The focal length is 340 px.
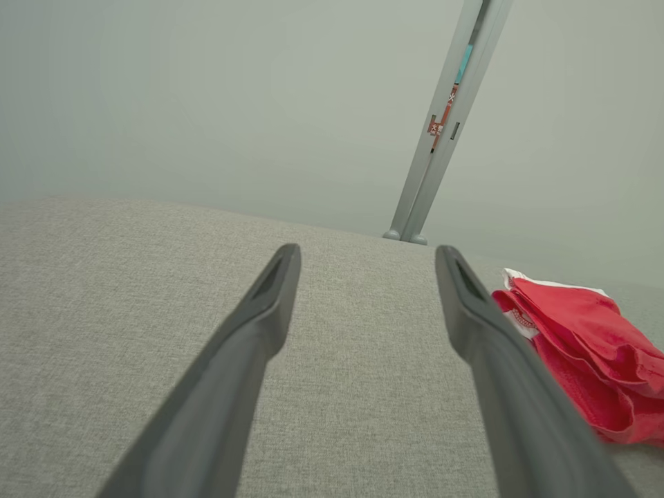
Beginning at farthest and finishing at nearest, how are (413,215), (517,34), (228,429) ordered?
(413,215), (517,34), (228,429)

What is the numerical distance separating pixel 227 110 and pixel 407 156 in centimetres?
36.0

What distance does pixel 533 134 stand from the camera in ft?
2.14

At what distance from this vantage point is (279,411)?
211mm

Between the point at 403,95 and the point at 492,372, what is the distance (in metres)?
0.64

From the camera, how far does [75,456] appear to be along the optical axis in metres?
0.17

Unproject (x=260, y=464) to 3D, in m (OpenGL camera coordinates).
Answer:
(-0.038, -0.117, -0.186)

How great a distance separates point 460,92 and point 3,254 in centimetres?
68.5

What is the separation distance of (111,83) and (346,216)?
19.98 inches

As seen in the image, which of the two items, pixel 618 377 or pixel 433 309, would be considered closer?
pixel 618 377

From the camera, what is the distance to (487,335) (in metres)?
0.07

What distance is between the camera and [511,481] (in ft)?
0.18

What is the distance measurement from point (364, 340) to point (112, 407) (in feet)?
0.56

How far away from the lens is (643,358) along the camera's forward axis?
0.716 ft

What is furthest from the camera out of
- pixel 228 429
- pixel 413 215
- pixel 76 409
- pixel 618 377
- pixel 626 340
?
pixel 413 215

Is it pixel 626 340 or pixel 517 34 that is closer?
pixel 626 340

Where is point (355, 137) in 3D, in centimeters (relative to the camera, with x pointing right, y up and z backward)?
(4.8, 22.1, -65.8)

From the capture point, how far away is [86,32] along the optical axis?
22.24 inches

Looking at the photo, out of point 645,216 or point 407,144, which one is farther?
point 645,216

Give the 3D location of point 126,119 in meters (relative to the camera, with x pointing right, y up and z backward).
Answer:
(-0.388, 0.246, -0.641)

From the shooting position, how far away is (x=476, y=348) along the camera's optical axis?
75 mm

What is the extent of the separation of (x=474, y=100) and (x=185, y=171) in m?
0.59

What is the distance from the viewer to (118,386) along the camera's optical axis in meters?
0.21
